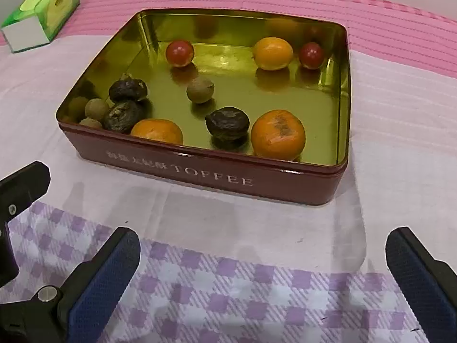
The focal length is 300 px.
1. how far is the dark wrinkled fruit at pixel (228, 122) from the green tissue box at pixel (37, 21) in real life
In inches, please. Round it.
Best guess: 15 inches.
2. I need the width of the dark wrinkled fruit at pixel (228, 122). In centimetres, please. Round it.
I'd estimate 3 centimetres.
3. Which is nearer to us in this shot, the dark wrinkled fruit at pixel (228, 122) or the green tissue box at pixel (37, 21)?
the dark wrinkled fruit
